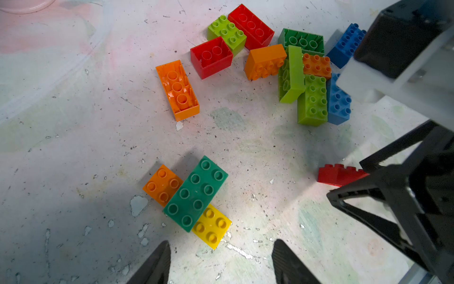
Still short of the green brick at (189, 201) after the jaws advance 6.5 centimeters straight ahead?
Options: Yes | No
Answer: No
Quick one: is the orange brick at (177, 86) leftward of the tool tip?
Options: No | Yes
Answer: Yes
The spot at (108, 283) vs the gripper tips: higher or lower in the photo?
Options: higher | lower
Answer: lower
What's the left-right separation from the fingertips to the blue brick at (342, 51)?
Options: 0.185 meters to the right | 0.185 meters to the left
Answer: 0.185 meters to the right
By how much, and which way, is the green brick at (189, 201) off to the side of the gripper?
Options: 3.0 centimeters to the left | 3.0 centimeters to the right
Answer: 3.0 centimeters to the left
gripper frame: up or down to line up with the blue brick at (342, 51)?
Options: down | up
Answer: up
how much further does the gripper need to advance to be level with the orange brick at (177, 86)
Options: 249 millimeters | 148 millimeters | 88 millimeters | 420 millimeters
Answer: 148 millimeters
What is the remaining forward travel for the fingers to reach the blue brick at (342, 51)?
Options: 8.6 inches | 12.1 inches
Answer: 8.6 inches
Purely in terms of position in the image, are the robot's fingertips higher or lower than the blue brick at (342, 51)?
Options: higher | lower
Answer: lower
